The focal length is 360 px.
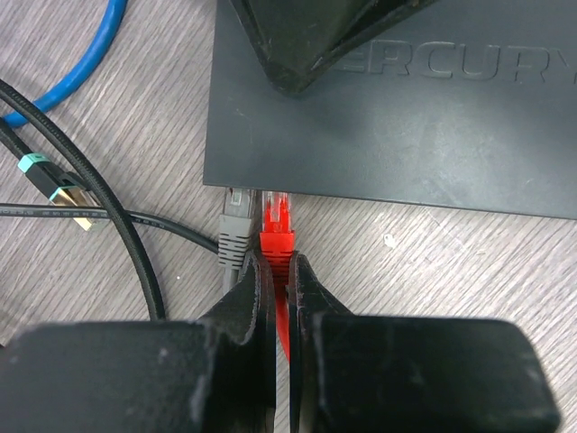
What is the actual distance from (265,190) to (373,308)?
0.230 ft

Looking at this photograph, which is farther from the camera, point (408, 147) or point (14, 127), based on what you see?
point (14, 127)

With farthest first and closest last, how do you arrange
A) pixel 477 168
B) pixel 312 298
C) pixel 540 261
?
pixel 540 261 → pixel 477 168 → pixel 312 298

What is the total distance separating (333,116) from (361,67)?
1.9 cm

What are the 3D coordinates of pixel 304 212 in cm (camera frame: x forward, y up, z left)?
(15.3, 0.3, -0.6)

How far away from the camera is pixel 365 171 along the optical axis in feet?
0.408

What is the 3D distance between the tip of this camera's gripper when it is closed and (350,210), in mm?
36

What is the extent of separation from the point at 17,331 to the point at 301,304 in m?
0.166

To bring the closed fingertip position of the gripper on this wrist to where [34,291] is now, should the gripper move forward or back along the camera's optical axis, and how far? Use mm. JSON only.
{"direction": "forward", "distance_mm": 22}

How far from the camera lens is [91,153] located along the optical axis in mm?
163

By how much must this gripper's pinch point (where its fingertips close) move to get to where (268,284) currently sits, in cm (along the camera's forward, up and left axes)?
(-4.5, -0.1, 0.3)

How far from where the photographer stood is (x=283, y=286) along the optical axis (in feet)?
0.450

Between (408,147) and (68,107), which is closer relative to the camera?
(408,147)

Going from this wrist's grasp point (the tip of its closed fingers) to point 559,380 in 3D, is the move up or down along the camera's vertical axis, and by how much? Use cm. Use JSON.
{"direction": "down", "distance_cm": 4.9}

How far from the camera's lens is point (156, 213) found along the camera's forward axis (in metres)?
0.161

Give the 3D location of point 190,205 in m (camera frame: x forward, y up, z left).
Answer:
(0.159, 0.006, 0.044)

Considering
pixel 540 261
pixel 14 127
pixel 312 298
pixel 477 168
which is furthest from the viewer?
pixel 14 127

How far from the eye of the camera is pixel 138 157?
0.160 meters

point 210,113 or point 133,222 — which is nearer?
point 210,113

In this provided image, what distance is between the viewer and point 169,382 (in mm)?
31

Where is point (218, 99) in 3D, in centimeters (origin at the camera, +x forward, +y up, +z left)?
(12.7, 4.3, 2.5)

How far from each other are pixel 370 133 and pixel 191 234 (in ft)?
0.285

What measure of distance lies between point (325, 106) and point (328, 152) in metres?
0.016

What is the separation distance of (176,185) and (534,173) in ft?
0.459

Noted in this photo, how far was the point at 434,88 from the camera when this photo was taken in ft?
0.392

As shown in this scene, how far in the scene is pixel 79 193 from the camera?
0.155m

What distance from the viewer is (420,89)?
0.394ft
